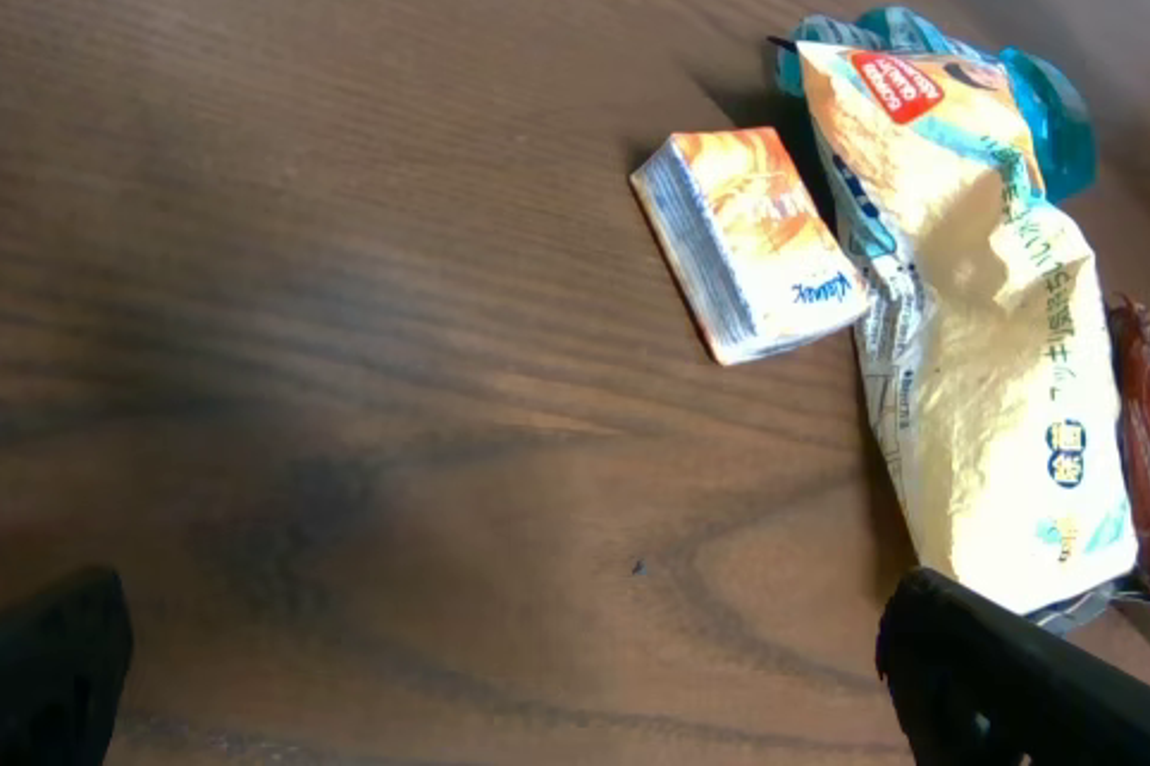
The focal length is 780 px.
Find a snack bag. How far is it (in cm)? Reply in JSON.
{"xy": [984, 335], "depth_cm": 24.2}
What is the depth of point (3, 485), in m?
0.150
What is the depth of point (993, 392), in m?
0.235
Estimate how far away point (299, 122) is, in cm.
21.3
